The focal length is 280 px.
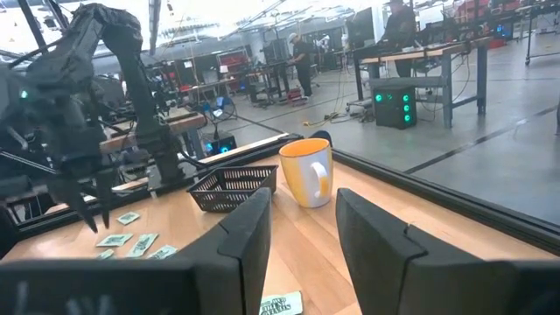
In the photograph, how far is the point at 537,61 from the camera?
3.985 m

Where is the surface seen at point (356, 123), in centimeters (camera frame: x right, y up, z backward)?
(103.4, 43.0, -379.6)

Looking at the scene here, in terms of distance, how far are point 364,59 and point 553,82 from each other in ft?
7.688

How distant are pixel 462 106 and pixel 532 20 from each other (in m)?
1.877

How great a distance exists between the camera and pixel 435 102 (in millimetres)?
3404

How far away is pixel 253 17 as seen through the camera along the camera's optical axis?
14.714 ft

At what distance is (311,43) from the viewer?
4.681 meters

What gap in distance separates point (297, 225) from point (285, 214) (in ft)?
0.134

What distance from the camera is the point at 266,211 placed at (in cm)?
8.6

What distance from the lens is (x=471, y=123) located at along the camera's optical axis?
114.40 inches

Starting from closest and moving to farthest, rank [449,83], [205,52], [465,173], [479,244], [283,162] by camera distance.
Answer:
[479,244] < [283,162] < [465,173] < [449,83] < [205,52]

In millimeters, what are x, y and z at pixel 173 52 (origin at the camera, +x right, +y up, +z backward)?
(-1608, 1585, -4317)

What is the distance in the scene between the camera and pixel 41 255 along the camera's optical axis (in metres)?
0.531

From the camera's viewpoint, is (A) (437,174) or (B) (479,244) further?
(A) (437,174)

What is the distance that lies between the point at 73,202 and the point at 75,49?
9.81 inches

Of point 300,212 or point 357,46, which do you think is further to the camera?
point 357,46

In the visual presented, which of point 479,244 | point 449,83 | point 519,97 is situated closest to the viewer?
point 479,244

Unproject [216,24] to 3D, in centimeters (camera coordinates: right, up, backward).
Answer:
(-96.9, 204.4, -438.4)

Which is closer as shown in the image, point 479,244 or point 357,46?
point 479,244

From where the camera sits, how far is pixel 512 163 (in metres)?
2.030

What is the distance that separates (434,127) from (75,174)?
10.842 ft

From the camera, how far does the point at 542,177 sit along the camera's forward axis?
70.95 inches

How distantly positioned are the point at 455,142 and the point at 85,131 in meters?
2.883
